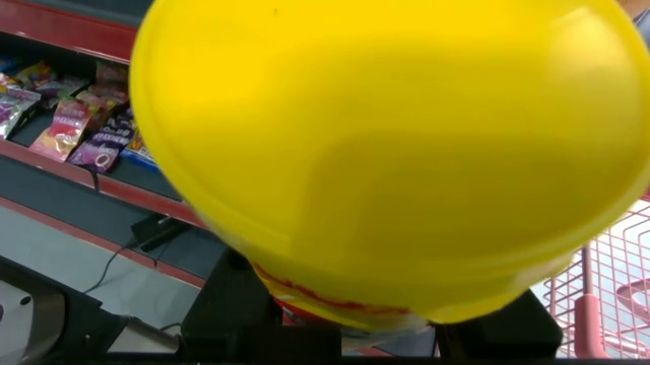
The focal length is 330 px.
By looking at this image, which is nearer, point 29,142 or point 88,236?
point 29,142

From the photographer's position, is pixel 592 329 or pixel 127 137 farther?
pixel 127 137

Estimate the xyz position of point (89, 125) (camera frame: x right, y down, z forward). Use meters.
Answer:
(-0.576, -0.143, 0.822)

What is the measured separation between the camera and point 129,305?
1086mm

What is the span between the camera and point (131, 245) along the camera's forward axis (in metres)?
1.109

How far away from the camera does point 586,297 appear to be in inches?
15.10

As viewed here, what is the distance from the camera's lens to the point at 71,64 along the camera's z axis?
0.962m

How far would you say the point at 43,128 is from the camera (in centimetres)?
85.5

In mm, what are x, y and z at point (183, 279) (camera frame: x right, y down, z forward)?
(-441, 309, 1057)

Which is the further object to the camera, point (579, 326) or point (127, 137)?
point (127, 137)

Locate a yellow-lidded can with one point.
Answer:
(386, 152)

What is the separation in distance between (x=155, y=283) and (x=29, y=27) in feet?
3.008

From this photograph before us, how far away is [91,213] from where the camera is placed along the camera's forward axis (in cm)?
119.8

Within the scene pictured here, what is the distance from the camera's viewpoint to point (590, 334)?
359mm

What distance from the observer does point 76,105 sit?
0.842 meters

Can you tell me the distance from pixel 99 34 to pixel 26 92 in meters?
0.753

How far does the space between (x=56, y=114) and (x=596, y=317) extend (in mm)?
1132

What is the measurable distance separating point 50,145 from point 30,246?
2.250ft
